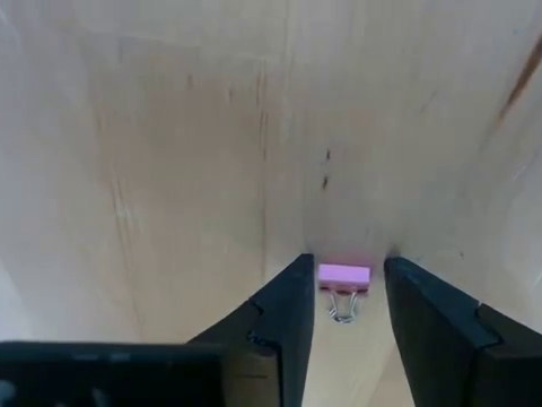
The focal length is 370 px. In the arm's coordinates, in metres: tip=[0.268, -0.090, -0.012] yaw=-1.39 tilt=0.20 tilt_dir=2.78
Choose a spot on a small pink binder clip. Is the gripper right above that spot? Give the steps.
Small pink binder clip: at (344, 275)
Going straight down, the gripper lands at: (347, 271)
Offset right in the picture ≈ -0.001 m
Offset up in the picture ≈ 0.000 m
Picture right, in the arm's axes = (cos(yaw), sin(yaw)) = (cos(-1.39), sin(-1.39)) = (0.180, -0.984)
Picture up, in the arm's axes = (-sin(yaw), cos(yaw)) = (0.984, 0.180)
Move = offset right * picture right + offset up * picture up = -0.001 * (0.180, -0.984) + 0.000 * (0.984, 0.180) = (0.000, 0.001) m
Target = tip + move = (0.268, -0.090) + (0.000, 0.001) = (0.268, -0.089) m
Distance to move = sqrt(0.000^2 + 0.001^2) = 0.001 m
Lined up (within 0.02 m)? 0.001 < 0.02, so yes
